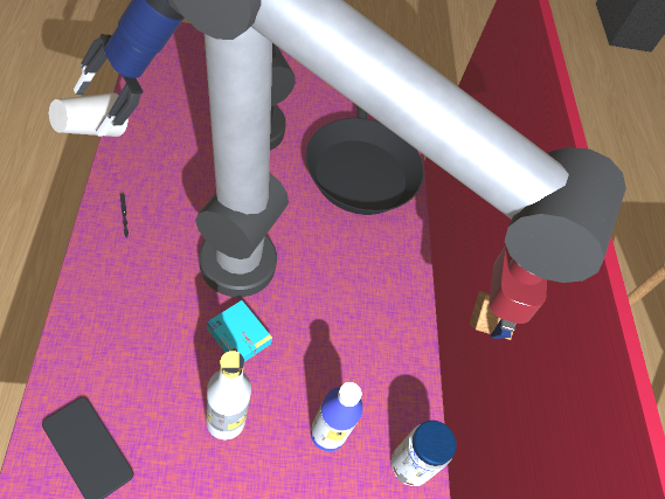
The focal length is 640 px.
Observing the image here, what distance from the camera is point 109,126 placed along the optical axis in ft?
3.513

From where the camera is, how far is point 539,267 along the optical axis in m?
0.717

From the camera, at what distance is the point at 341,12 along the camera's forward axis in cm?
65.7

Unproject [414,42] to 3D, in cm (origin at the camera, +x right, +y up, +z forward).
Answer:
(32.2, 81.4, 252.9)

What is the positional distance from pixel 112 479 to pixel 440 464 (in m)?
0.462

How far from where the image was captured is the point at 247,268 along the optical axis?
109.3cm

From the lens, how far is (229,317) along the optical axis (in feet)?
3.490

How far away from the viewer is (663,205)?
7.482 ft

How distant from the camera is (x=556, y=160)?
71.3 centimetres

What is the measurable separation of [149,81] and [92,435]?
75.0cm

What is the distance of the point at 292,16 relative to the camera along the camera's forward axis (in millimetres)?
650

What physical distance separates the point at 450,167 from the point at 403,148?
2.141 feet

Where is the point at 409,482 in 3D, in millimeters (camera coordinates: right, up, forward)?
(116, -349, 975)

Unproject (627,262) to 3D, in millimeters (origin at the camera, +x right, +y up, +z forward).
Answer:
(959, -42, 2110)

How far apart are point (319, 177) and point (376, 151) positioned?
0.487 feet

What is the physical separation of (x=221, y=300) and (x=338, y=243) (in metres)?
0.249

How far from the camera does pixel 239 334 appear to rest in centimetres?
105.0
